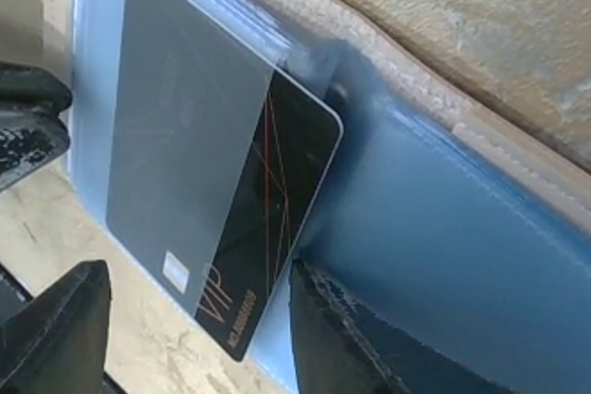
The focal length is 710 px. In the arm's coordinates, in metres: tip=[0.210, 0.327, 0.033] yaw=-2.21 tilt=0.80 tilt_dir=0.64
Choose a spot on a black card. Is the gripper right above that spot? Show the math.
Black card: at (194, 90)
Going straight down, the gripper lands at: (226, 254)
Error right in the image: about -0.009 m
Error up in the image: about 0.038 m
Image right, in the arm's axes = (cos(yaw), sin(yaw)) = (cos(-2.21), sin(-2.21)) = (-0.597, -0.803)
Image up, in the arm's axes = (-sin(yaw), cos(yaw)) = (0.803, -0.597)
Move = error right * image right + error up * image up = -0.009 * (-0.597, -0.803) + 0.038 * (0.803, -0.597) = (0.036, -0.015) m
New position = tip + move = (0.210, 0.327) + (0.036, -0.015) = (0.246, 0.312) m
Distance to move = sqrt(0.036^2 + (-0.015)^2) = 0.039 m
Lined up (within 0.02 m)? 0.039 >= 0.02, so no
